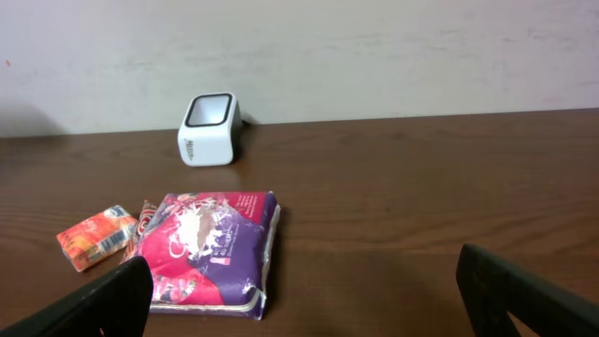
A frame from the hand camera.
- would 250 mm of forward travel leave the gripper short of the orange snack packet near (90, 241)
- nope
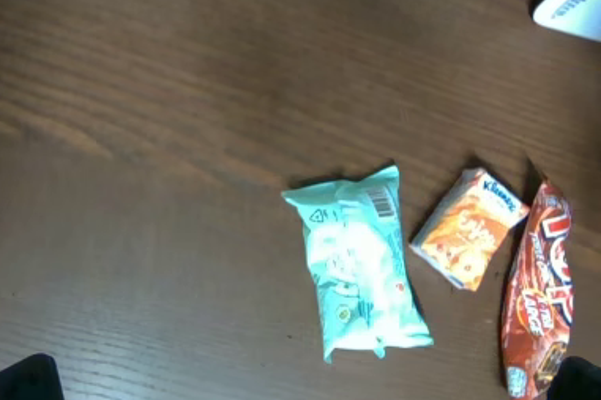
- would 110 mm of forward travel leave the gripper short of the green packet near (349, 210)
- yep
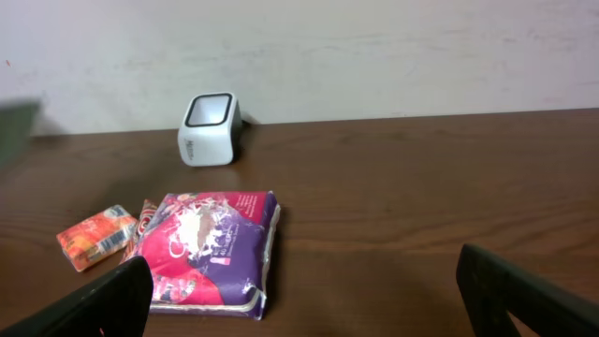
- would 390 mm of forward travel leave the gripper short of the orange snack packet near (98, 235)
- nope
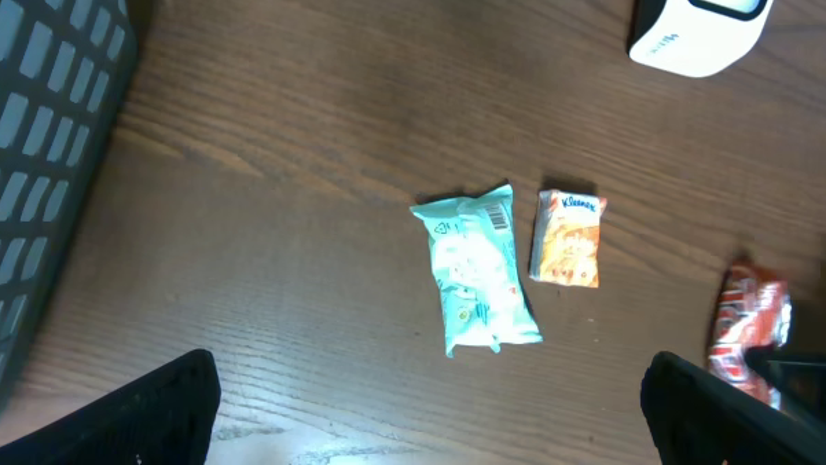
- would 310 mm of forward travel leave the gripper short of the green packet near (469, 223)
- nope
